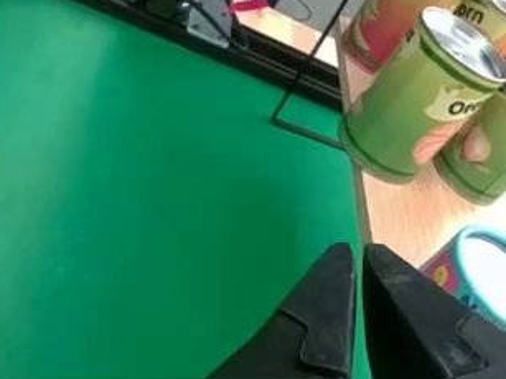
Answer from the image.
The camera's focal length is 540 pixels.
1. Picture-wise, does getting the green-and-yellow can at [444, 74] to the blue-rimmed can at [483, 269] require moving it down or up?
down
2. State which way the green-and-yellow can at [444, 74] must move sideways for it to be horizontally centred in the photo.
left
3. Is the green-and-yellow can at [444, 74] less wide than 0.03 m? (Y/N)
N
4. left or right: which way should the blue-rimmed can at [483, 269] move to be centred horizontally in the shot?
left
